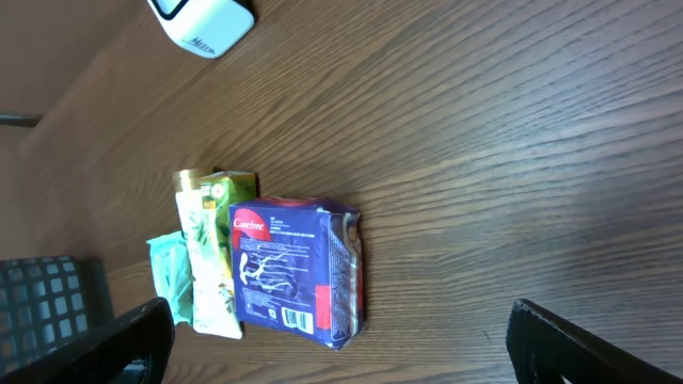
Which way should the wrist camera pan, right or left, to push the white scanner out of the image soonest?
right
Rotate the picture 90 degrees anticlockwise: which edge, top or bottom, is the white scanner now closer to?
bottom
